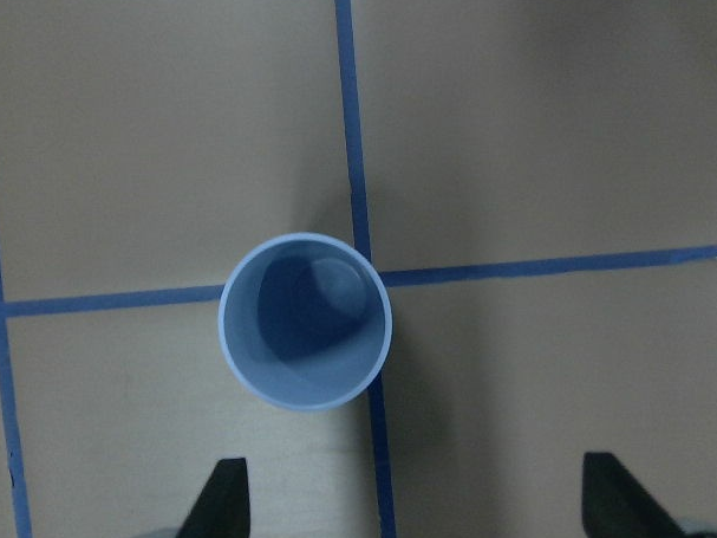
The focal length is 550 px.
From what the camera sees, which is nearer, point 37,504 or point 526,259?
point 526,259

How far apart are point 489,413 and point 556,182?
15.1 centimetres

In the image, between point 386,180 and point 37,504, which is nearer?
point 386,180

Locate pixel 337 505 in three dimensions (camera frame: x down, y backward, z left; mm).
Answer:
(154, -356, 14)

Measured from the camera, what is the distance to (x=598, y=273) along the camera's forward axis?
0.341 metres

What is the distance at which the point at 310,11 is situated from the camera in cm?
33.7

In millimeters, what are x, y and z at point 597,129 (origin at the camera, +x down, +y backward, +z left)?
(-86, -335, -147)

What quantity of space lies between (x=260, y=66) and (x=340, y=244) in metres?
0.166

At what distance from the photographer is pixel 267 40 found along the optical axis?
33.9cm

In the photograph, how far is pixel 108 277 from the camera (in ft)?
1.153

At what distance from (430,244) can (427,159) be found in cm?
5.3

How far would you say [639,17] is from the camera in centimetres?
33.0

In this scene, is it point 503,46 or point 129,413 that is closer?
point 503,46

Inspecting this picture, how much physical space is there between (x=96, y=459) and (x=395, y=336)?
8.32 inches

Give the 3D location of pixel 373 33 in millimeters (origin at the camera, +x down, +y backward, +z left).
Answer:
(-144, -336, -9)

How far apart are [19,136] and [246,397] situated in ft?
0.715

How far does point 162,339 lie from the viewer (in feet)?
1.161

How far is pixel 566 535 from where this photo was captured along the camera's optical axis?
13.82 inches

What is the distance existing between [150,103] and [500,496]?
1.093ft

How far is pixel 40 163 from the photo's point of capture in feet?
1.143

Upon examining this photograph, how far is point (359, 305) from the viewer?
0.345 meters
